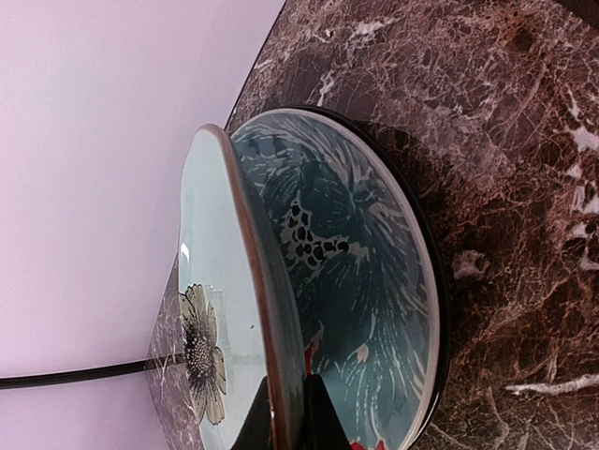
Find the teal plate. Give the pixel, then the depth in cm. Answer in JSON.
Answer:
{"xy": [211, 310], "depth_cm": 20.2}

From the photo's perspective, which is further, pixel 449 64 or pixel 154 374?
pixel 154 374

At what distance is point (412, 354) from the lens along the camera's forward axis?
0.102 m

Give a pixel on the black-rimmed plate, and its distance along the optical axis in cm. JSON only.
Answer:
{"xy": [374, 282], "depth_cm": 12.6}

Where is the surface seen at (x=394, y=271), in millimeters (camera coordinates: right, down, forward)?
(38, 17, 112)

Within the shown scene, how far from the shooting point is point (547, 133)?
8.6cm

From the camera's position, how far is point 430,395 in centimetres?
9.1

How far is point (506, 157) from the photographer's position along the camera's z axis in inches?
3.95

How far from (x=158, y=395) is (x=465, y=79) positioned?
34.83 inches

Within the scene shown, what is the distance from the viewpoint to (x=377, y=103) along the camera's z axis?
0.488ft

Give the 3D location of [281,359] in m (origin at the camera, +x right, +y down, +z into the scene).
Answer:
(-0.002, 0.030, 0.068)

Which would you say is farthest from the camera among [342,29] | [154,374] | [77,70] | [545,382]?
[154,374]

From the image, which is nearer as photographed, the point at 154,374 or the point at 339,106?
the point at 339,106

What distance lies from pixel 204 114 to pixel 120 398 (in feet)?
3.081

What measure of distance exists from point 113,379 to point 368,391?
1020 millimetres

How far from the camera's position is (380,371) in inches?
4.80

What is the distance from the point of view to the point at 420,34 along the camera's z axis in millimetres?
124

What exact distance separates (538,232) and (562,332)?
0.038 m

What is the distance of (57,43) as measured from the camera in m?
0.178
